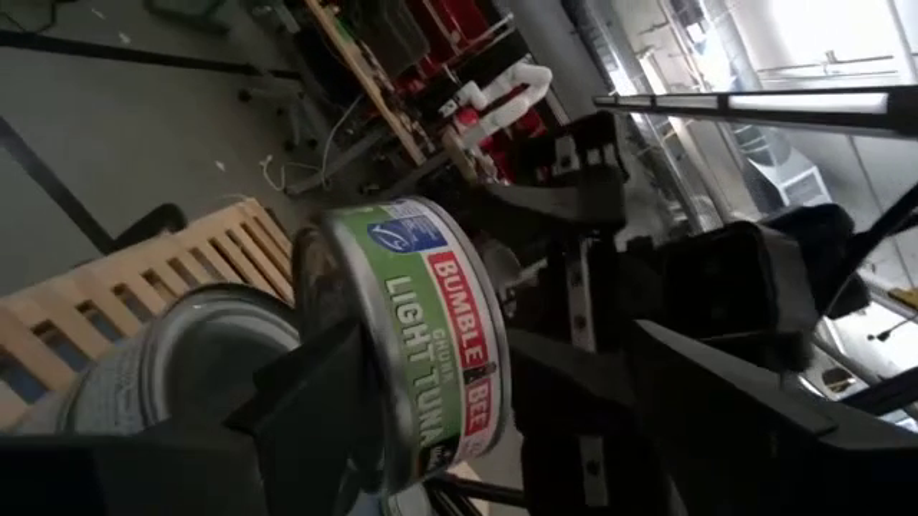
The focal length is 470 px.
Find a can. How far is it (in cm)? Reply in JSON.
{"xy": [403, 250], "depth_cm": 11.2}
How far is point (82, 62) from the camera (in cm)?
187.3
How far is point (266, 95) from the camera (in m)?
3.20
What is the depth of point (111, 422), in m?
0.11
